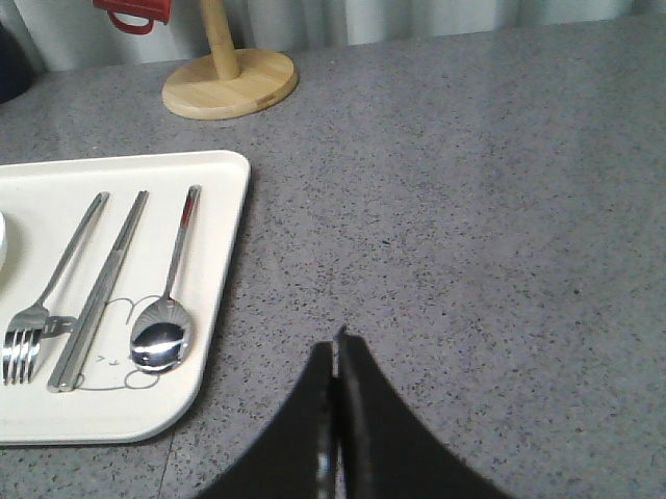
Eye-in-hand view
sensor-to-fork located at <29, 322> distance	32.9 cm
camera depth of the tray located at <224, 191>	42.9 cm
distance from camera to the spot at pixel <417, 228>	37.7 cm
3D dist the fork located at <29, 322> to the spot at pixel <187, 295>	9.8 cm
